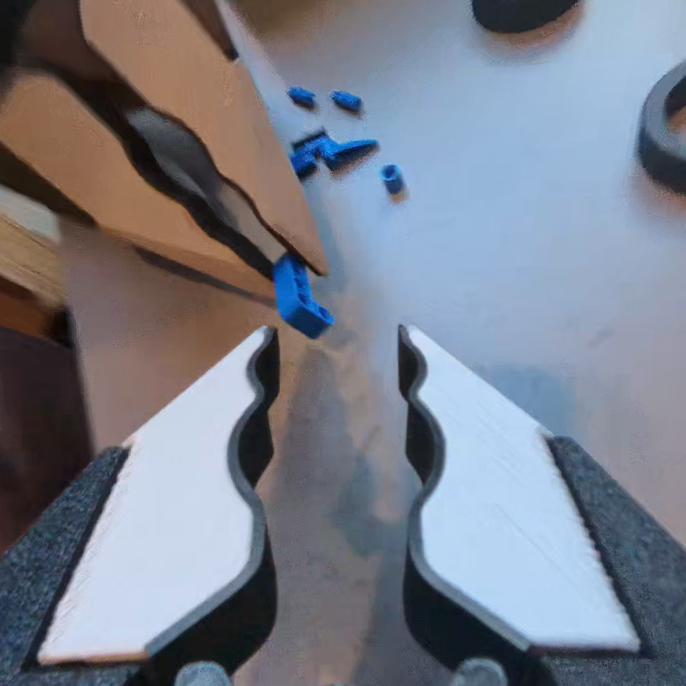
**what depth is point <449, 42> at**
0.230 meters.

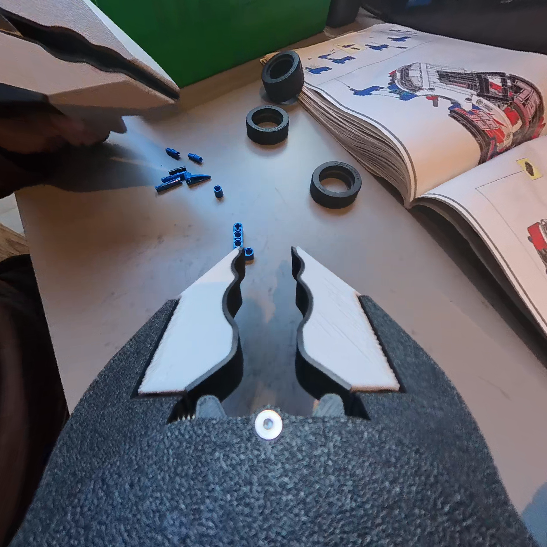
**what depth is the open booklet at <415, 115> at**
0.200 meters.

